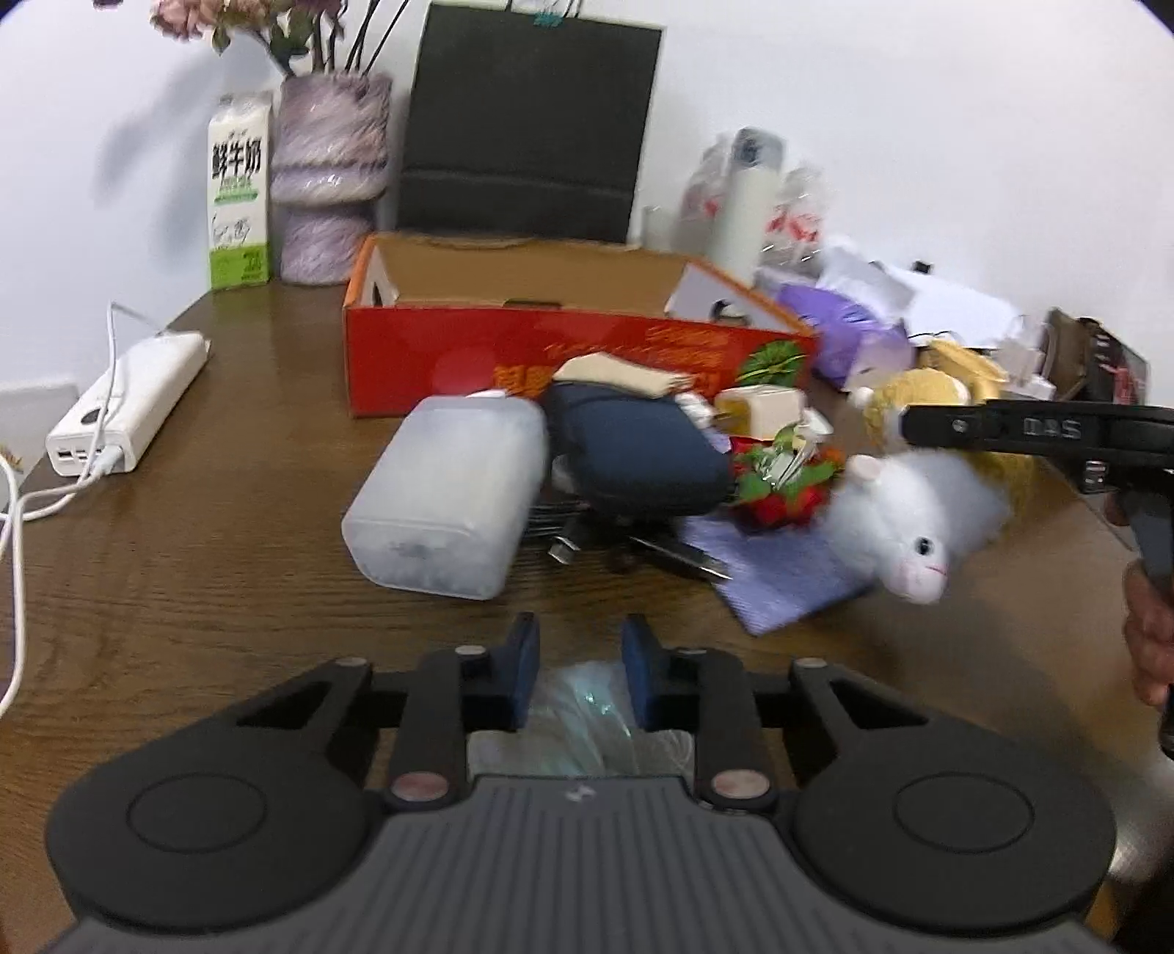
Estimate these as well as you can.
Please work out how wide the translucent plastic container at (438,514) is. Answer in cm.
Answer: 6.4 cm.
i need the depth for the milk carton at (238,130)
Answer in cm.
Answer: 40.0 cm.
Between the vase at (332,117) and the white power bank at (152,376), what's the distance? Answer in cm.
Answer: 32.8 cm.
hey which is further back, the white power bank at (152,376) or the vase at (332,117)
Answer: The vase.
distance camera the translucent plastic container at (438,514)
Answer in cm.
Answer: 19.1 cm.
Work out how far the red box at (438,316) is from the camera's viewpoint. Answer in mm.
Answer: 288 mm.
